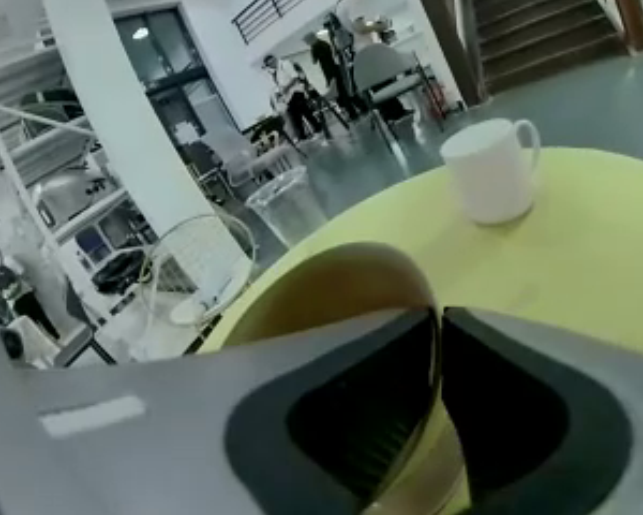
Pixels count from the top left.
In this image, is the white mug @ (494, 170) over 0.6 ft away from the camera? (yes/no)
Yes
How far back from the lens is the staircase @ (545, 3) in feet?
5.8
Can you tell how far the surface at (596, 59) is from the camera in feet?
4.7
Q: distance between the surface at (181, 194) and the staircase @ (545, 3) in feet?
10.4
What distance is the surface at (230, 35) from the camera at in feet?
22.6
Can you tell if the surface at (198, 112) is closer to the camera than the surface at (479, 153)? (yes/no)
No
